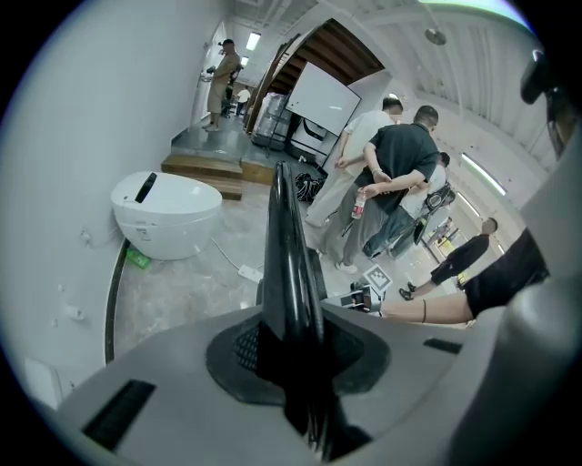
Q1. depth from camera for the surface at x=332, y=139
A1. It's roughly 2624mm from the lens.

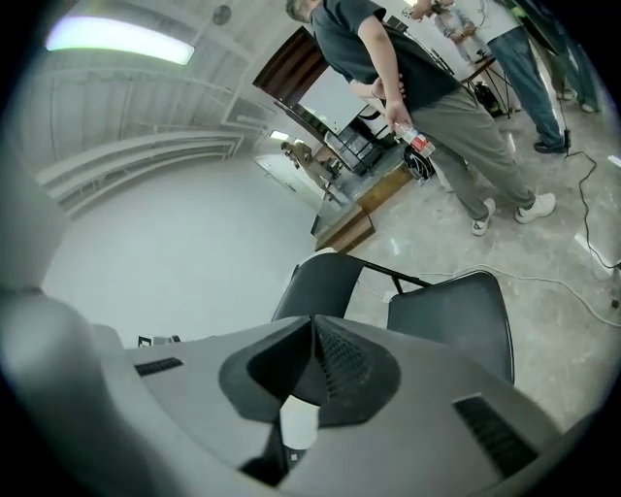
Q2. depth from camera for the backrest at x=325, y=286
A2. It's roughly 441mm from the lens.

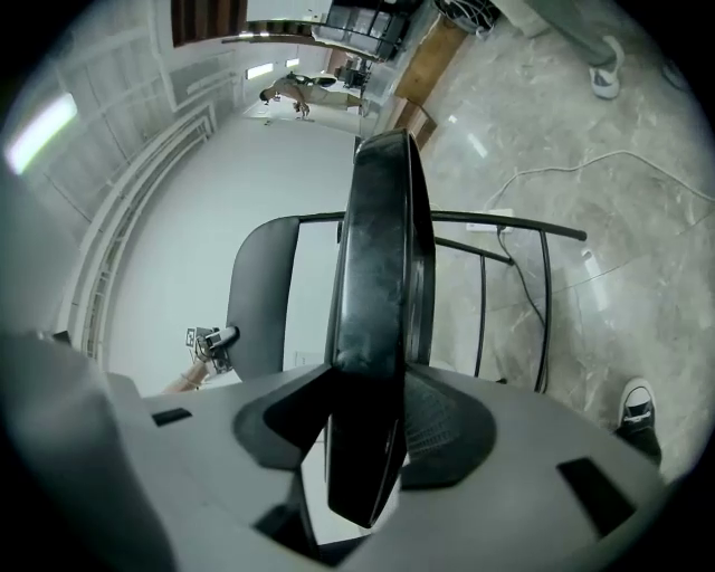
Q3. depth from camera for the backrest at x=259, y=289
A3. It's roughly 384mm from the lens.

